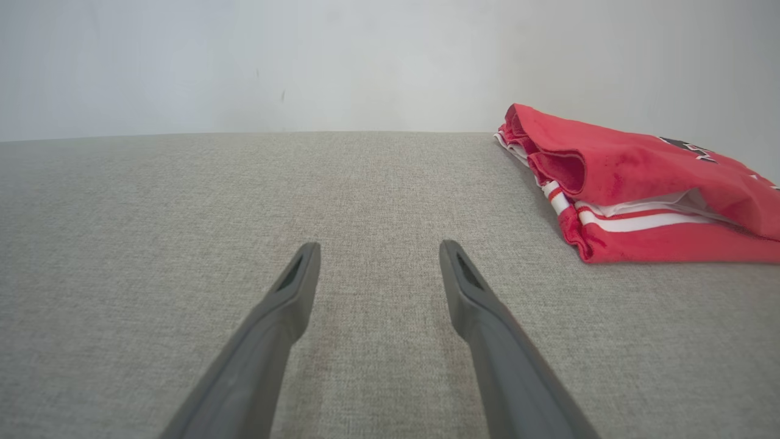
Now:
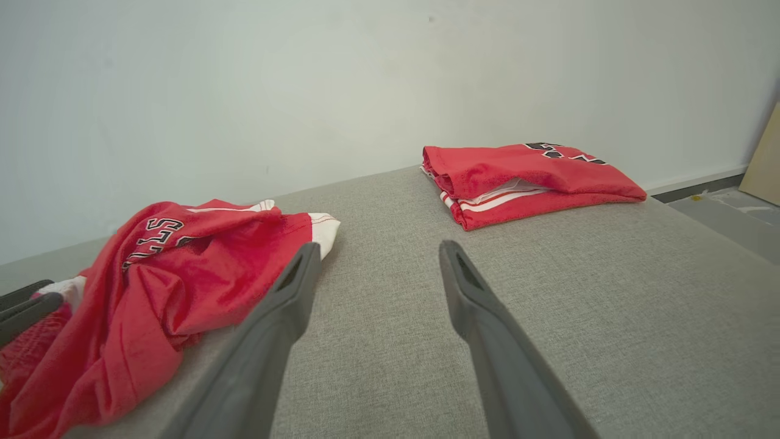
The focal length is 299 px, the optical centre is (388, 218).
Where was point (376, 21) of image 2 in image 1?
out of view
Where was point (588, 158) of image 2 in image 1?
[768, 184]
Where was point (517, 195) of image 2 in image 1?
[676, 218]
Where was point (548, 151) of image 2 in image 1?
[701, 156]
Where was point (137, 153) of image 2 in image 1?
[129, 41]
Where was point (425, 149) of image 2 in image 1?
[514, 107]
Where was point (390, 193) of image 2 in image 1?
[448, 163]
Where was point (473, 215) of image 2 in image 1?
[603, 237]
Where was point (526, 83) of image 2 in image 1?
[647, 59]
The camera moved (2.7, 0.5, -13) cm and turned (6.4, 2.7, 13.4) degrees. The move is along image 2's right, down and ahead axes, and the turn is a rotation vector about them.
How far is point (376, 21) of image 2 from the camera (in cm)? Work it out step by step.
In image 1: out of view, so can't triangulate
Depth ≈ 52.4 cm
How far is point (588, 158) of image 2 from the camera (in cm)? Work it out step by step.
In image 1: (768, 184)
Lens distortion: too large to triangulate
Depth ≈ 36.7 cm
